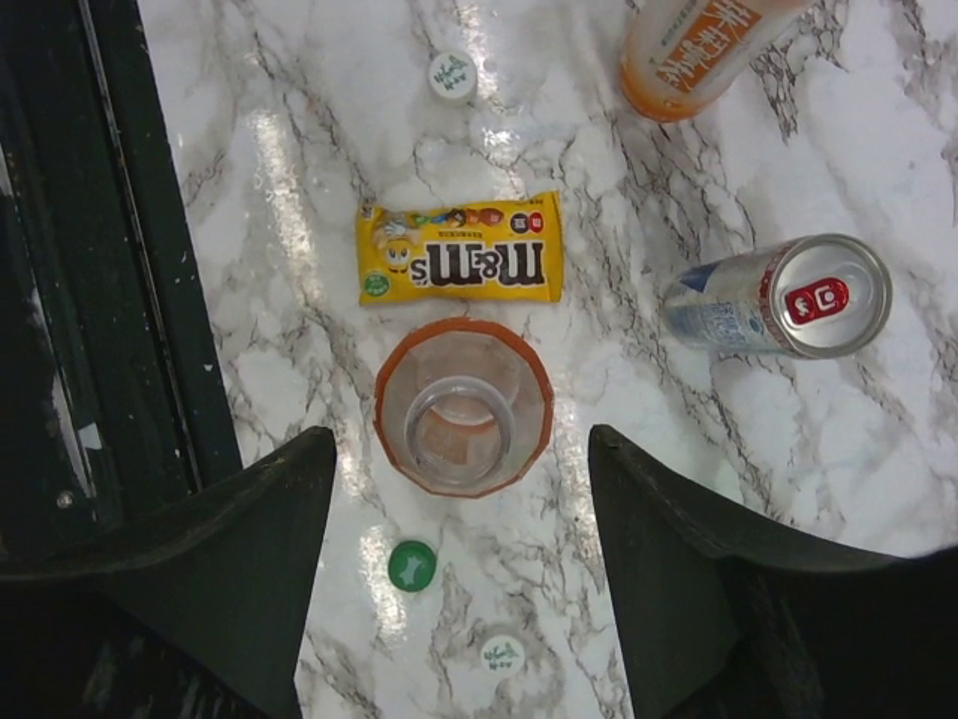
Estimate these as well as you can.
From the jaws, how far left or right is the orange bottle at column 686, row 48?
right by 0.103 meters

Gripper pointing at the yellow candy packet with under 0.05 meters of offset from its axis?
no

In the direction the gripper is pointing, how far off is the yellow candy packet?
0.192 meters

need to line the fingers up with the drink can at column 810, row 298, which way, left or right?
right

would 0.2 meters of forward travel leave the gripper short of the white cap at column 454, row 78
yes

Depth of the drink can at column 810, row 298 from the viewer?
0.238 meters

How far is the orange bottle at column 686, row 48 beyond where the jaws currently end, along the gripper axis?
0.207 meters

